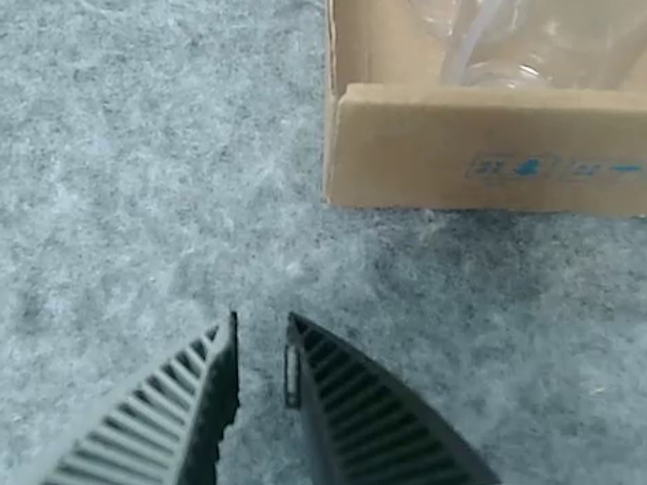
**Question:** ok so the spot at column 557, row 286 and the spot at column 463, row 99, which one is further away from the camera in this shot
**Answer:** I think the spot at column 557, row 286.

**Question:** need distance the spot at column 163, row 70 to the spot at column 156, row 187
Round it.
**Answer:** Estimated: 4 cm.

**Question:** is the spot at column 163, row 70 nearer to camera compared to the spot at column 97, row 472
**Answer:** No

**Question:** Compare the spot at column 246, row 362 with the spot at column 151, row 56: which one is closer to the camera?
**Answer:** The spot at column 246, row 362 is the nearer one.

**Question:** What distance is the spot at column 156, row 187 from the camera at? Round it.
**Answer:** I'd say 18 cm.

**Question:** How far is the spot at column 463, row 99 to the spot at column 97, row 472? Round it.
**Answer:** Around 9 cm, point to point.

